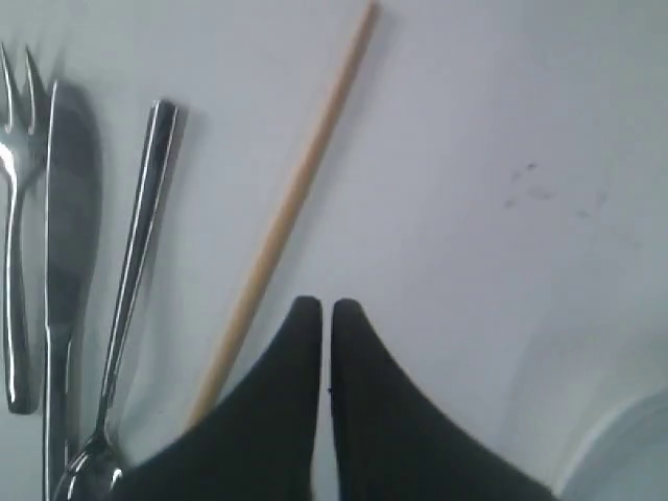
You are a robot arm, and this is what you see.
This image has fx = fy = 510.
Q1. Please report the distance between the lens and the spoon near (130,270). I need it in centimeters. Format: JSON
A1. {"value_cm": 21.3}

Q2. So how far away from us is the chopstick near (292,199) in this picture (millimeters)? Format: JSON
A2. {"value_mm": 215}

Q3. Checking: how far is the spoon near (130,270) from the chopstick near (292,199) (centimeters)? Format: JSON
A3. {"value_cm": 7.3}

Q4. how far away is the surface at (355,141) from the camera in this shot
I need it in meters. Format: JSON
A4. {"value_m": 0.214}

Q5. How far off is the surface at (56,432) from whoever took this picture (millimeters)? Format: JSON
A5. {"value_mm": 223}

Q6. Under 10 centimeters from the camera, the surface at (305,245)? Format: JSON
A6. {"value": false}

